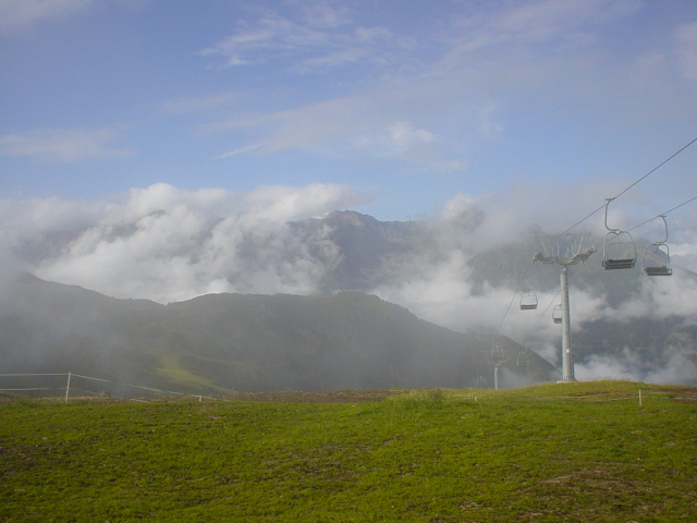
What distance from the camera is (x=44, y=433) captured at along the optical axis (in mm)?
22812

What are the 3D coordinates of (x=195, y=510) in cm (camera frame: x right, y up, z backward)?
(-442, -718, -1731)

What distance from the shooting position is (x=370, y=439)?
2338 cm

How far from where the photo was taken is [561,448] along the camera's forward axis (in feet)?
69.2

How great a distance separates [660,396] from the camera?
31.6m

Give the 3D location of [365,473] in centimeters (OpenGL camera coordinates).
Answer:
(56, -701, -1986)

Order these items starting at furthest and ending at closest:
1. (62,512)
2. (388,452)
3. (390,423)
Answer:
(390,423)
(388,452)
(62,512)

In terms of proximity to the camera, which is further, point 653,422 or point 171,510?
point 653,422

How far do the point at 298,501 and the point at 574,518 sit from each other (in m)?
7.70

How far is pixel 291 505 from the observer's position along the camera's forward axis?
17.7 metres

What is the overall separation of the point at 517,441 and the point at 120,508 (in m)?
13.7

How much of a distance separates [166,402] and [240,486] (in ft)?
40.2

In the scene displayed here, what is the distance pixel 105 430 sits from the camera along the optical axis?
2366 centimetres

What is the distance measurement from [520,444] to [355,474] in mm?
6343

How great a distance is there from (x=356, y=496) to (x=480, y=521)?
3.91 m

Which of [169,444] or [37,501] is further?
[169,444]

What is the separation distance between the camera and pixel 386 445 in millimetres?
22625

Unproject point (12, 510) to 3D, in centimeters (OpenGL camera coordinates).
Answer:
(-933, -691, -1666)

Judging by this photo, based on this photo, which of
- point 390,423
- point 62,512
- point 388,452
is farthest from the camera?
point 390,423

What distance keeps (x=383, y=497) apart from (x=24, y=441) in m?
13.4

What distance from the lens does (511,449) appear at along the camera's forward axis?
2122 cm

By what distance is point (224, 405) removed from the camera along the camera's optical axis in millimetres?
29984

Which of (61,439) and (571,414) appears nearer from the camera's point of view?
(61,439)
